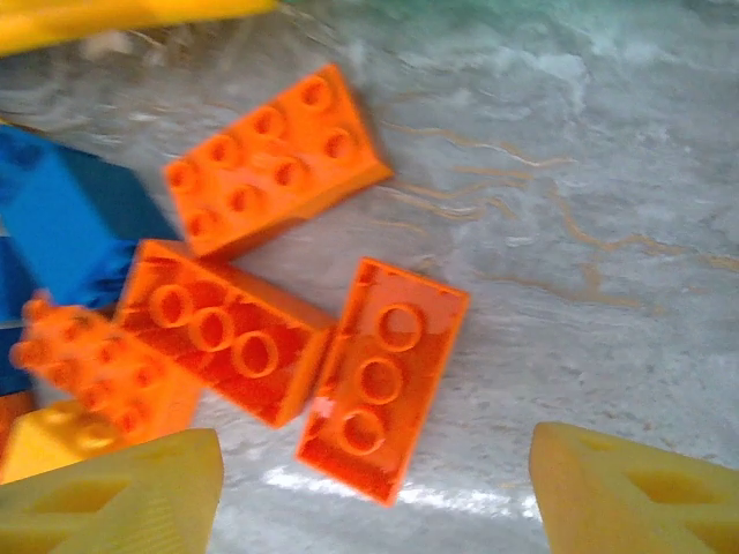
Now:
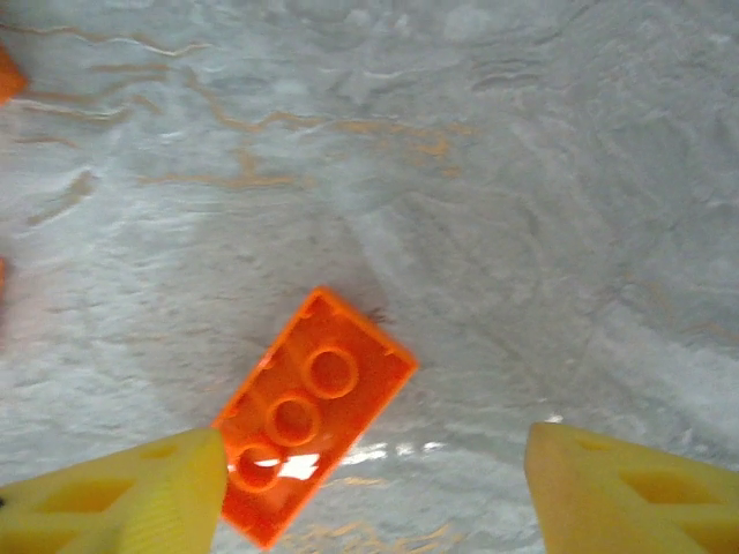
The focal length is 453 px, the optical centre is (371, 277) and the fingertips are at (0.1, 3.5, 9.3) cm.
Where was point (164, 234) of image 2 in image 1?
[492, 330]
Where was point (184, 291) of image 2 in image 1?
[499, 387]
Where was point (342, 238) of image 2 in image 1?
[684, 373]
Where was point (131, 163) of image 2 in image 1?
[472, 258]
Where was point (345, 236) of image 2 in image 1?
[689, 372]
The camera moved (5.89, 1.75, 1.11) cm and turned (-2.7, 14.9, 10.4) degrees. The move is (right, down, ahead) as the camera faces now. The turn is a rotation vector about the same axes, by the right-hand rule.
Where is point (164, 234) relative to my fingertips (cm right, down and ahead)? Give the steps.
Match in image 1: (492, 330)
Lens distortion: small
Corrected for the turn = (492, 330) rotated by (2.7, -14.9, -10.4) degrees = (377, 296)
Disparity in x = 377 - 164 = 213 px
Pixels from centre = 377 - 371 = 6 px
Depth = (focal length · move right - pixels from centre · move ahead) / disparity = (453 · 5.89 - 6 · 1.11) / 213 = (2668.17 - 6.66) / 213 = 2661.51 / 213 = 12.5 cm
Right of the camera = (x - centre x) · depth / focal length = (164 - 371) · 12.5 / 453 = -5.7 cm
Down from the camera = (y - centre y) · depth / focal length = (234 - 277) · 12.5 / 453 = -1.2 cm
From the fingertips = (right, down, depth) - fingertips = (-5.7, -1.2, 12.5) - (0.1, 3.5, 9.3) = (-5.8, -4.7, 3.2) cm
Is that point where the fingertips would close? no
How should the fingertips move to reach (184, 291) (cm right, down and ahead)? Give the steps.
Match in image 1: (499, 387)
Lens distortion: small
Corrected for the turn = (499, 387) rotated by (2.7, -14.9, -10.4) degrees = (393, 347)
Disparity in x = 393 - 184 = 209 px
Pixels from centre = 393 - 371 = 22 px
Depth = (focal length · move right - pixels from centre · move ahead) / disparity = (453 · 5.89 - 22 · 1.11) / 209 = (2668.17 - 24.42) / 209 = 2643.75 / 209 = 12.6 cm
Right of the camera = (x - centre x) · depth / focal length = (184 - 371) · 12.6 / 453 = -5.2 cm
Down from the camera = (y - centre y) · depth / focal length = (291 - 277) · 12.6 / 453 = 0.4 cm
From the fingertips = (right, down, depth) - fingertips = (-5.2, 0.4, 12.6) - (0.1, 3.5, 9.3) = (-5.3, -3.1, 3.3) cm
Is that point where the fingertips would close? no
